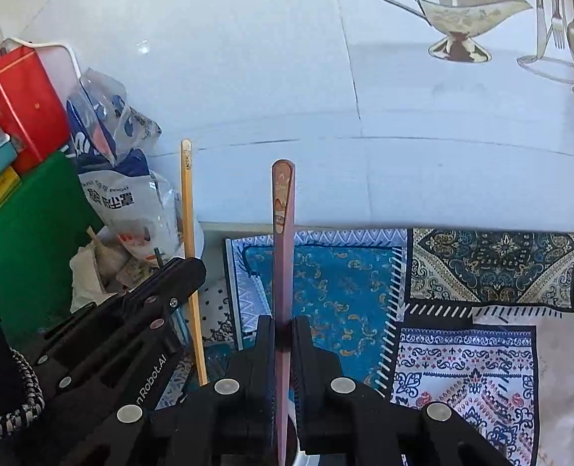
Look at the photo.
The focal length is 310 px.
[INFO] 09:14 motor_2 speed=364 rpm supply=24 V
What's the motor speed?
364 rpm
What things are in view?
A black robot gripper, two upright wooden sticks, a patterned cloth, a plastic bag, and red and green items at the left.
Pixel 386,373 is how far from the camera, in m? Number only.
0.289
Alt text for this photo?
A black robot gripper at an upright wooden stick, with a patterned cloth and a pale wall behind.
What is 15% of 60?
9
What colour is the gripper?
Black
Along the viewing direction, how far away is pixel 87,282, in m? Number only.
0.331
